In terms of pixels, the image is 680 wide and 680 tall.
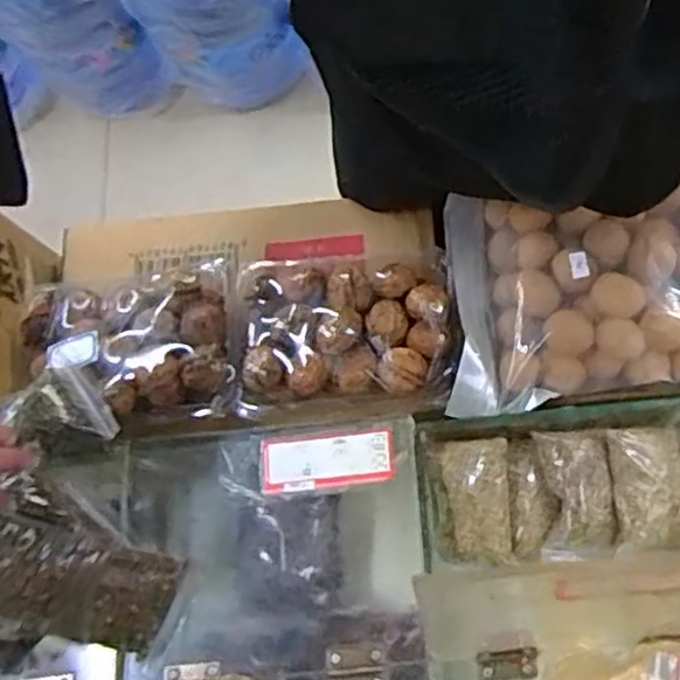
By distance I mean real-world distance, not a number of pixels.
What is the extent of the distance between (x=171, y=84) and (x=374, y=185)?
2.748ft

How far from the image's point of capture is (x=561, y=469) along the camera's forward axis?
545 mm

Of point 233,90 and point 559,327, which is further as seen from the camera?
point 233,90

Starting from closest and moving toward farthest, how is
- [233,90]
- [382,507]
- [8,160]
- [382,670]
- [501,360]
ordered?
1. [8,160]
2. [382,670]
3. [501,360]
4. [382,507]
5. [233,90]

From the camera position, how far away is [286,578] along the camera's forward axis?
0.574m

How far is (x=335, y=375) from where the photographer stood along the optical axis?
0.562 meters

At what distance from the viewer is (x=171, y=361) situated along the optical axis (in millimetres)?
569

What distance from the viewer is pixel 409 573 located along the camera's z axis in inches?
23.73

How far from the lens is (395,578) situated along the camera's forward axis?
0.601m

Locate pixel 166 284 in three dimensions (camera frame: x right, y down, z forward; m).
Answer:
(-0.127, -0.044, 0.598)

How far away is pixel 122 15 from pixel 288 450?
0.917 metres

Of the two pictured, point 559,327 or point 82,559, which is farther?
point 559,327

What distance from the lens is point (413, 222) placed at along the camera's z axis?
629mm

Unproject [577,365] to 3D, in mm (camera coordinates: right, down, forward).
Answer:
(177, 18, 543)

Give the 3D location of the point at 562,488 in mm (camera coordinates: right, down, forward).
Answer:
(164, 108, 543)

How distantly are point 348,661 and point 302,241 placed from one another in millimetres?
325

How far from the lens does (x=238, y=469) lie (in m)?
0.550

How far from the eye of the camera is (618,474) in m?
0.545

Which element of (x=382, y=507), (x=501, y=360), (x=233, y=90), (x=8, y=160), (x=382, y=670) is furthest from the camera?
(x=233, y=90)

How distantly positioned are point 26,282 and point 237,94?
2.583 feet

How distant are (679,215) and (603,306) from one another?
0.100 m

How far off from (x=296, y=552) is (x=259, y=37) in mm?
914

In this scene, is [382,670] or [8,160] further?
[382,670]
